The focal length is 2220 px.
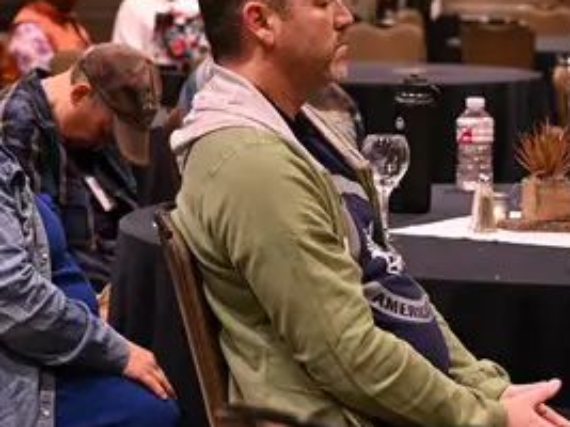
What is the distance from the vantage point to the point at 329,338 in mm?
3058

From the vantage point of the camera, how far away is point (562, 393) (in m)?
3.84

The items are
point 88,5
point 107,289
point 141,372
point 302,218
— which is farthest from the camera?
point 88,5

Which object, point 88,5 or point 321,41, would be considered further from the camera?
point 88,5

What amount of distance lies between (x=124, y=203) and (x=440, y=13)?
39.1ft

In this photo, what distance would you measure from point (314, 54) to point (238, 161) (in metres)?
0.32

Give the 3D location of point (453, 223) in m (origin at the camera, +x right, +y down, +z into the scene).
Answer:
(0.35, 0.02, 4.60)

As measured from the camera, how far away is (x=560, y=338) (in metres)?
3.80

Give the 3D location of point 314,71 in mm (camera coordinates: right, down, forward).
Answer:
(45, -214, 3344)

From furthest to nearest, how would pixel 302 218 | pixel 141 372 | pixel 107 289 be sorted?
pixel 107 289 > pixel 141 372 > pixel 302 218

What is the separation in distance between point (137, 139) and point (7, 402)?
1.16 meters

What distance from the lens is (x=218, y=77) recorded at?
129 inches

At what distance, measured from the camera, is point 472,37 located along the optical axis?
1211 cm

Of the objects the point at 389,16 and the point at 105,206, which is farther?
the point at 389,16

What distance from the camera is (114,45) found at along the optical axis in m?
4.79

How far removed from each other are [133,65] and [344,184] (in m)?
1.51

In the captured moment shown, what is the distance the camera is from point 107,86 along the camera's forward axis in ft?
15.7

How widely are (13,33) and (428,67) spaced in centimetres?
196

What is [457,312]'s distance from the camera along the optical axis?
3851 mm

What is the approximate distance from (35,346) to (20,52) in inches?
236

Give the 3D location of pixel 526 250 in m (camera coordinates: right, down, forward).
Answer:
(0.46, 0.07, 4.22)

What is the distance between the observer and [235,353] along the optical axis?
3.17 m

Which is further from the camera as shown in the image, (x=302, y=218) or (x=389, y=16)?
(x=389, y=16)
